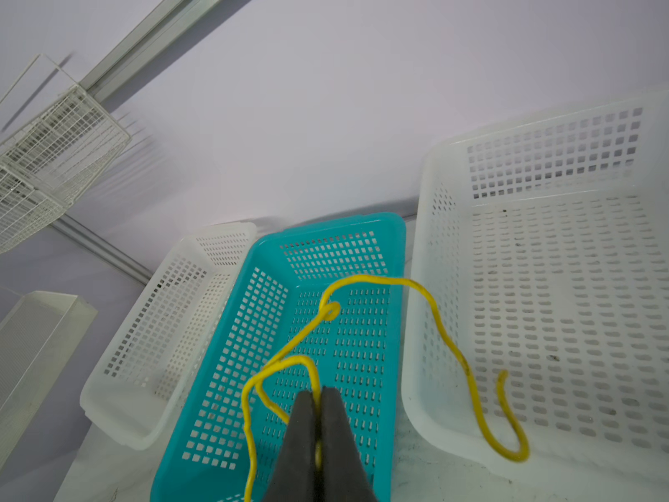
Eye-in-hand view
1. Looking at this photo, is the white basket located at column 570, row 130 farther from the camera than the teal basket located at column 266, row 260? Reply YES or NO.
NO
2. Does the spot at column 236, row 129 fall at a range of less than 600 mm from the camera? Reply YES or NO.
YES
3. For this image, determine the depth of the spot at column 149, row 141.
Depth: 443 mm.
